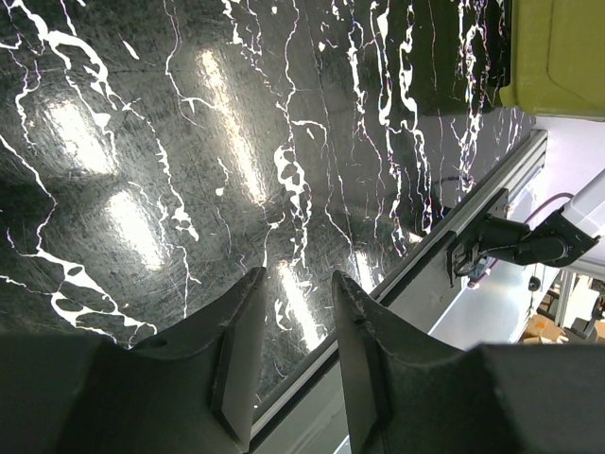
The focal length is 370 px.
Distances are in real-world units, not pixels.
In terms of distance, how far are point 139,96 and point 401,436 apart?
205mm

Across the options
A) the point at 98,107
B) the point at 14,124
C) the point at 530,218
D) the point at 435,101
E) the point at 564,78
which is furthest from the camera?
the point at 530,218

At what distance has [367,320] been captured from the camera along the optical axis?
9.2cm

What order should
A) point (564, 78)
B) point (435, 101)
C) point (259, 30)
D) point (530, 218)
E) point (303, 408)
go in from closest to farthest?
1. point (259, 30)
2. point (303, 408)
3. point (435, 101)
4. point (564, 78)
5. point (530, 218)

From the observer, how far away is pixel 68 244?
0.635 ft

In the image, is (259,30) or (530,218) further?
(530,218)

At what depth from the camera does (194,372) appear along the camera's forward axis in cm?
5.8

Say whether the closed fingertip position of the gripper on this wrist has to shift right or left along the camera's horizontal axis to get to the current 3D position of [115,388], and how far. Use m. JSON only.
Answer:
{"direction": "left", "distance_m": 0.019}

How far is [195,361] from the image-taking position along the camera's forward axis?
0.058 metres

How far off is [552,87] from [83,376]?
1.877ft

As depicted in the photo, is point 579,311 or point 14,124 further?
point 579,311

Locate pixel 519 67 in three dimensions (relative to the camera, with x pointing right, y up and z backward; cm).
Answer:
(28.1, 21.3, -47.6)

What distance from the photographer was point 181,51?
209mm

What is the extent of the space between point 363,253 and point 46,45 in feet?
0.997

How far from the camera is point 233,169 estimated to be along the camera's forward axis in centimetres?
25.3

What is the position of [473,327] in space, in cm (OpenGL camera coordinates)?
(32.2, -18.5, -69.7)

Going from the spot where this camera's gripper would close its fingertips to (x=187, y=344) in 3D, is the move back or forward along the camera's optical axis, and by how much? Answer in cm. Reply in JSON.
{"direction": "back", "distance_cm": 7.7}

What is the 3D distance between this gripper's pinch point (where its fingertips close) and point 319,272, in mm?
195

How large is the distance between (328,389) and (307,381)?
0.123 ft

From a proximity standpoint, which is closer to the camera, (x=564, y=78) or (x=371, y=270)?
(x=371, y=270)

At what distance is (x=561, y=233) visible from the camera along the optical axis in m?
0.481

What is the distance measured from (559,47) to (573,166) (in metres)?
0.400

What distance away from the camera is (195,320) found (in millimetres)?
90

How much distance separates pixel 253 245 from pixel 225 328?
19.8 cm

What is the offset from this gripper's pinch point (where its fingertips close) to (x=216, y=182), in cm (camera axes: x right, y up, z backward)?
(-5.7, 5.1, -9.6)

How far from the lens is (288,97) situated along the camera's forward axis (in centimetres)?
27.0

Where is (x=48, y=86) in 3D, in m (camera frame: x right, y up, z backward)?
(-0.120, 0.068, -0.172)
